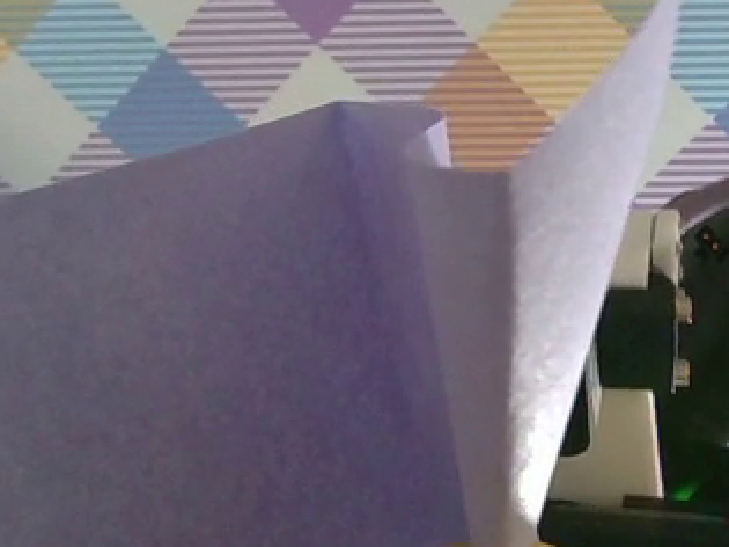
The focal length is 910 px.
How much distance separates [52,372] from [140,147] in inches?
25.69

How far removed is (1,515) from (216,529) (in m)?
0.030

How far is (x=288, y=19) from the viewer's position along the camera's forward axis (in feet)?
2.373

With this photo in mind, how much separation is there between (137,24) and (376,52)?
0.630 feet

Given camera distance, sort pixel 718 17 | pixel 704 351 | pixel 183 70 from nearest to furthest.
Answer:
1. pixel 704 351
2. pixel 718 17
3. pixel 183 70

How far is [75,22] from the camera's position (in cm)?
75.4

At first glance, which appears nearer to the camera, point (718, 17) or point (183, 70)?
point (718, 17)

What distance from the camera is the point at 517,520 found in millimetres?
72

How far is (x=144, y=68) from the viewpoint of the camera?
0.752 metres

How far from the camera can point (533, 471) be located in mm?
74

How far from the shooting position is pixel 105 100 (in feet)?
2.506

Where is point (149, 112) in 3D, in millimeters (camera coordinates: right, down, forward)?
(-171, -130, 759)

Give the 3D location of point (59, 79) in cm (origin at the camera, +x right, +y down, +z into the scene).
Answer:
(-24.4, -15.7, 76.7)

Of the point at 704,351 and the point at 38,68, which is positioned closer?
the point at 704,351

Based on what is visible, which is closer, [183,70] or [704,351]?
[704,351]

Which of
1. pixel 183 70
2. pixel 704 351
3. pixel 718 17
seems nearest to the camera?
pixel 704 351

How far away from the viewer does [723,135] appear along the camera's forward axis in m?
0.684

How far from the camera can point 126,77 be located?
75.7 cm

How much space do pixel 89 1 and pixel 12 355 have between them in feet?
2.204

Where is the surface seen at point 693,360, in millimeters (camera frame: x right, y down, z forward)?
(96, 26, 257)

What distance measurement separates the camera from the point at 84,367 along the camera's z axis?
0.140 m

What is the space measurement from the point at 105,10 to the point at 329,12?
18.0cm

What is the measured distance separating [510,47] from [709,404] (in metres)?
0.491
